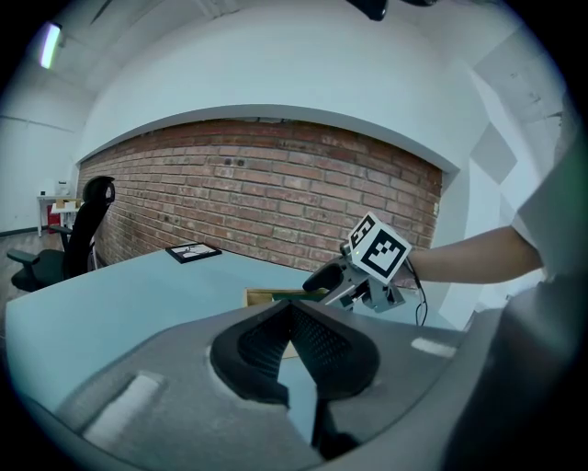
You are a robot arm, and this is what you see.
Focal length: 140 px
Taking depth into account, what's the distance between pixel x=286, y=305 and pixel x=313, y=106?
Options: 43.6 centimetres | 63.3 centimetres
63.3 centimetres
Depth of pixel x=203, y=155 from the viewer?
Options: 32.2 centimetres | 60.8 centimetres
60.8 centimetres
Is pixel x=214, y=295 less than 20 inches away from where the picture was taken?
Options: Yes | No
Yes
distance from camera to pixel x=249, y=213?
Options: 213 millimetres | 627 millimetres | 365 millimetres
627 millimetres
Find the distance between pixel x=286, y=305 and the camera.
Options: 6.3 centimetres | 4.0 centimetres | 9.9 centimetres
9.9 centimetres
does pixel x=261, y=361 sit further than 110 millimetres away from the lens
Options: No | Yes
No
